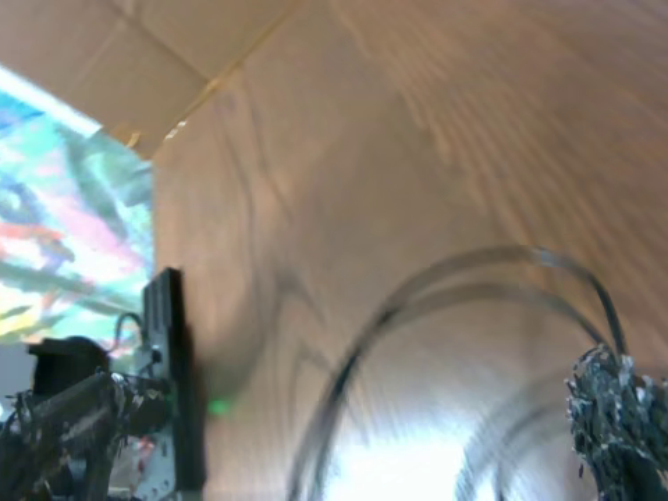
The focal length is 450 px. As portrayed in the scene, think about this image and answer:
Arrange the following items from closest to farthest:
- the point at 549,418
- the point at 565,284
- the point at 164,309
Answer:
the point at 549,418
the point at 565,284
the point at 164,309

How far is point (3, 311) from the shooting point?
1.115 meters

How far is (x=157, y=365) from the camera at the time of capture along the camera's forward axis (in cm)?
54.2

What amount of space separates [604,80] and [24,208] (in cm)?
103.5

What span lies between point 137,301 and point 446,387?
1079 mm

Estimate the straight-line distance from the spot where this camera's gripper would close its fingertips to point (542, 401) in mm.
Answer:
253

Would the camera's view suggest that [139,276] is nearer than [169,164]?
No

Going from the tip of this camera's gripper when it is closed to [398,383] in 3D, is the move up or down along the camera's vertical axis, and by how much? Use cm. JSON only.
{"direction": "down", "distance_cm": 7.4}

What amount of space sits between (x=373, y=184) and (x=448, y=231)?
0.114 metres

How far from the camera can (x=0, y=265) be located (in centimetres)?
101.8

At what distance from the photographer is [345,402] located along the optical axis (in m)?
0.392

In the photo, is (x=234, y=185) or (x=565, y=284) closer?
(x=565, y=284)

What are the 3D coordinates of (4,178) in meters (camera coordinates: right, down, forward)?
(-0.642, -0.140, 0.876)

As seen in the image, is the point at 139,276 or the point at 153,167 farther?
the point at 139,276

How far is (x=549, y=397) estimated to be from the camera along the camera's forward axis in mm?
295

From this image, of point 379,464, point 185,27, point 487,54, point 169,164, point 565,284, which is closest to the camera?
point 565,284

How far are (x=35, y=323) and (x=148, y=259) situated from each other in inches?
14.24

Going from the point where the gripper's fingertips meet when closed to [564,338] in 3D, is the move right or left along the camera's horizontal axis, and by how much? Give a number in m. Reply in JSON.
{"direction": "right", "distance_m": 0.156}

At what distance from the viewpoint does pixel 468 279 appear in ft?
1.199

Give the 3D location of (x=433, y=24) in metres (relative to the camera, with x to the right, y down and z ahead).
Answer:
(0.116, -0.263, 0.519)

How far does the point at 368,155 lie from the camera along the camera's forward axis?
500 mm

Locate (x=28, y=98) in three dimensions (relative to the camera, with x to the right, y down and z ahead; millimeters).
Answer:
(-530, -265, 778)

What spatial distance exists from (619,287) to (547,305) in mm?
47

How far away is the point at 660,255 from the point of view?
287mm

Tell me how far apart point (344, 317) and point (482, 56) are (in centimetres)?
29.6

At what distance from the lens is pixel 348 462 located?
36.7 cm

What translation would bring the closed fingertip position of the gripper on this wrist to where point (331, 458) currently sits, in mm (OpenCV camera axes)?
(-2, 140, 284)
